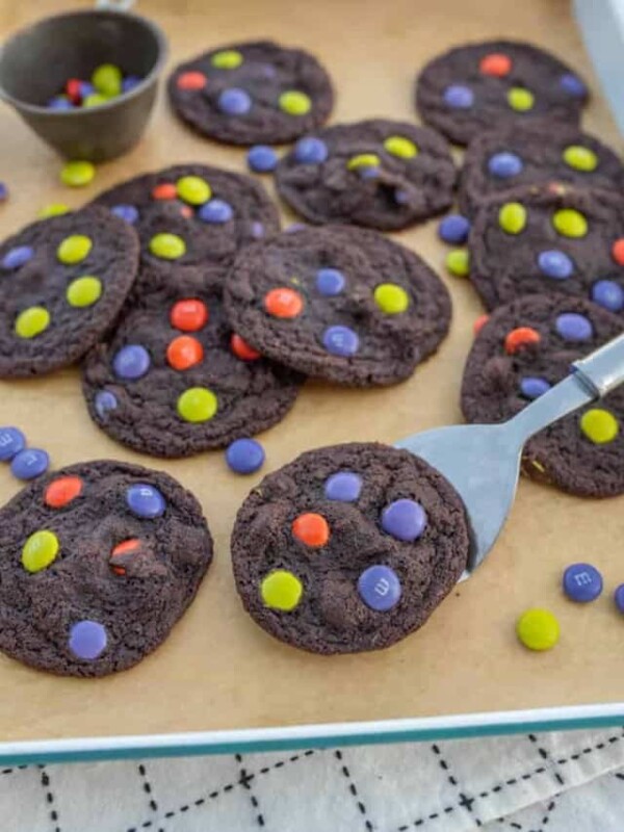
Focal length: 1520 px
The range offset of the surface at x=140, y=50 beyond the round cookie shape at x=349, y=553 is 14.9 cm.
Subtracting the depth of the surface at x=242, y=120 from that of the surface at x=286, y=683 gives -15.1 cm.
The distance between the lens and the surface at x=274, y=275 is 54.7 cm.
